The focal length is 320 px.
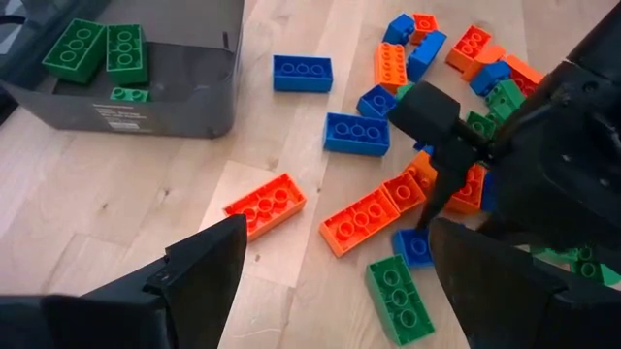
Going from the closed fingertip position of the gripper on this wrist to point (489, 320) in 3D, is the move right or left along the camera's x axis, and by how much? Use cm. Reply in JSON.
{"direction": "right", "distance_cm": 3.5}

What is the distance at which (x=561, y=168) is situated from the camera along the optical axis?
5.92 inches

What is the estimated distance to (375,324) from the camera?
25.9 centimetres

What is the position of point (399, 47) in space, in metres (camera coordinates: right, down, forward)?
(0.105, -0.159, 0.381)

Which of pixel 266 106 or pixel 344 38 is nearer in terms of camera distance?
pixel 266 106

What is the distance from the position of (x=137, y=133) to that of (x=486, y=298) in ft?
1.048

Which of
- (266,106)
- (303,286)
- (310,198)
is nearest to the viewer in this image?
(303,286)

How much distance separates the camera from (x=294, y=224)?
0.945ft

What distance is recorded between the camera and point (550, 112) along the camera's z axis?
175 mm

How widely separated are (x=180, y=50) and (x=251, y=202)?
0.211 metres

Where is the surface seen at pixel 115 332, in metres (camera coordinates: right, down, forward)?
(-0.027, 0.021, 0.043)

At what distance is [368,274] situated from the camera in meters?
0.262

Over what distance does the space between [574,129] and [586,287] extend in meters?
0.143

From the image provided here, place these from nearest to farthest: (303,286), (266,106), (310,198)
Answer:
(303,286)
(310,198)
(266,106)

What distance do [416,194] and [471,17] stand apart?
0.330 m

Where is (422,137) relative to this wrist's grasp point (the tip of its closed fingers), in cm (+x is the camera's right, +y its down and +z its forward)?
(6.5, -4.7, 10.5)

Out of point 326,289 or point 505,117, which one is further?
point 505,117

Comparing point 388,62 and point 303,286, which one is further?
point 388,62

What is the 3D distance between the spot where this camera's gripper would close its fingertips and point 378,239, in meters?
0.193

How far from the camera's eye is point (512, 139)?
191mm

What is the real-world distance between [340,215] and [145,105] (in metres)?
0.188

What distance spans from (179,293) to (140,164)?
0.273 meters

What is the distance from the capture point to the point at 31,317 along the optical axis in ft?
0.113

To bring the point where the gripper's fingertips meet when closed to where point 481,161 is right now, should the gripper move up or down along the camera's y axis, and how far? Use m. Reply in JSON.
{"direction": "up", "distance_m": 0.030}

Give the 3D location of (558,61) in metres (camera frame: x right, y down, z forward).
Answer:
(0.349, -0.165, 0.442)

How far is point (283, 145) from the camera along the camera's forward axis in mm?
323

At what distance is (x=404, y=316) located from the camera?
0.819 ft
